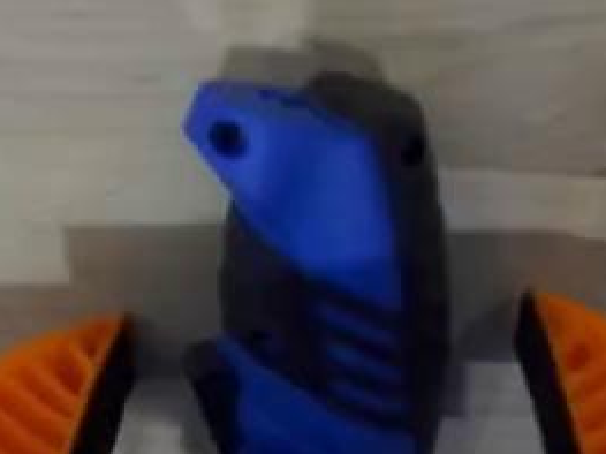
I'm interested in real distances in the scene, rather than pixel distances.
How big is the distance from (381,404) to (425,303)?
0.074 feet

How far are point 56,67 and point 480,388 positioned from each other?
5.01 inches

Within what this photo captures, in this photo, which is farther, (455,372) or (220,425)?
(455,372)

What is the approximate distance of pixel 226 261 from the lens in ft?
0.554

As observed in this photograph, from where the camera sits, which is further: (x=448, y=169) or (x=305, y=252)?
(x=448, y=169)

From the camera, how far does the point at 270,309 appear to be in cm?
16.3

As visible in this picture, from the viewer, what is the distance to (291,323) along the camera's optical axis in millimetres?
162

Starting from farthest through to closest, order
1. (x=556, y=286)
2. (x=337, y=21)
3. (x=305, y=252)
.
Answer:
1. (x=556, y=286)
2. (x=337, y=21)
3. (x=305, y=252)

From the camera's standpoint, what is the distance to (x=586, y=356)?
0.173 m

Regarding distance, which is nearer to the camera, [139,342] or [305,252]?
[305,252]

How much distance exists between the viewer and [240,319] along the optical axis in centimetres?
16.7

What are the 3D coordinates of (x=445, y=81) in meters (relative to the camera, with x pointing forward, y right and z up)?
(0.183, 0.030, 0.031)

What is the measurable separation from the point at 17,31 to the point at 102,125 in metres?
0.025

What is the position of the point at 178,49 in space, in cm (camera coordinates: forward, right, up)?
(17.8, -2.6, 3.7)

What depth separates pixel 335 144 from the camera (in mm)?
147

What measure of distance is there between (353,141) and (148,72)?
5.5cm

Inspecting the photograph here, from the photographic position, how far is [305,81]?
181 mm

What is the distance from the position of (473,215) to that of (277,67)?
5.6 cm

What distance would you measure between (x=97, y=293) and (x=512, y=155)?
0.101 meters

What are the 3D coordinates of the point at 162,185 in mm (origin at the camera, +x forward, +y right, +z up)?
(189, -31, 9)

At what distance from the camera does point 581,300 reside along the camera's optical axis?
0.205 m

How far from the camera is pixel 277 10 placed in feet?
0.576

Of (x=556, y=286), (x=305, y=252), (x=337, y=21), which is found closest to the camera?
(x=305, y=252)
